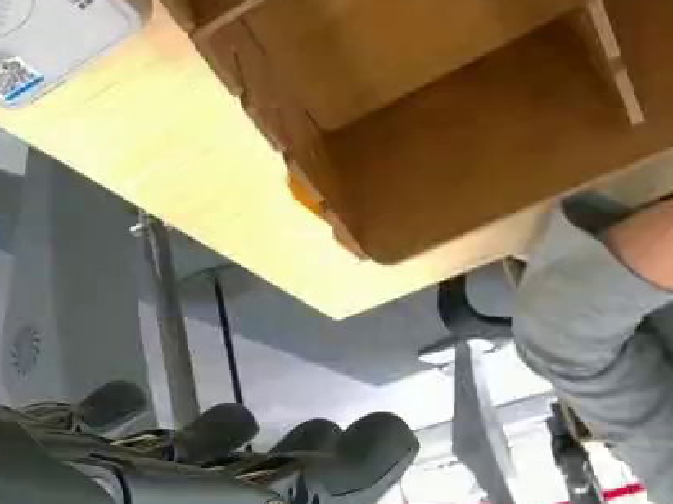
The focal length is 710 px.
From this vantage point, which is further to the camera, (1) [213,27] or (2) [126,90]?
(2) [126,90]

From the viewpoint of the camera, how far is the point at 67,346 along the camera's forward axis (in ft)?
3.739

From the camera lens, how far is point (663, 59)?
0.824 ft

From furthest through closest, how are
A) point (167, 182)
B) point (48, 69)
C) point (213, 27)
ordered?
1. point (167, 182)
2. point (48, 69)
3. point (213, 27)

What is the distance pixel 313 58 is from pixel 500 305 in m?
0.855

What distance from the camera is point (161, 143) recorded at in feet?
1.259

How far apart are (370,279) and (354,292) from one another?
0.025 meters

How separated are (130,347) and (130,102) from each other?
97.3 cm

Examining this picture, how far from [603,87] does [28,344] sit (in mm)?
1152

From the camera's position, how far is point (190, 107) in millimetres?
363

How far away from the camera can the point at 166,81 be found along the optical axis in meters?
0.341

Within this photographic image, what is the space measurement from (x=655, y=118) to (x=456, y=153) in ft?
0.202

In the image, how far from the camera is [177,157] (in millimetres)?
401

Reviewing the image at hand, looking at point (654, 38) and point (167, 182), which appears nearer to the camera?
point (654, 38)

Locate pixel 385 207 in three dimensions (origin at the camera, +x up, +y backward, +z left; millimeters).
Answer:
(17, -271, -17)

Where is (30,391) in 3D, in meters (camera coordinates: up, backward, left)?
(-0.246, -1.165, 0.535)

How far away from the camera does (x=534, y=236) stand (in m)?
0.628

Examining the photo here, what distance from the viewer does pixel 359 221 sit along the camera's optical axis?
0.272m

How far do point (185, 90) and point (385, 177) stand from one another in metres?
0.132

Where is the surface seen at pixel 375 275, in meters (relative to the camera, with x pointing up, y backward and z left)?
(-0.021, -0.633, -0.031)

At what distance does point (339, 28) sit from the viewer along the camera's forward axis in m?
0.253

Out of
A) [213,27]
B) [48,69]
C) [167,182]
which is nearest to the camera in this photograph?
[213,27]
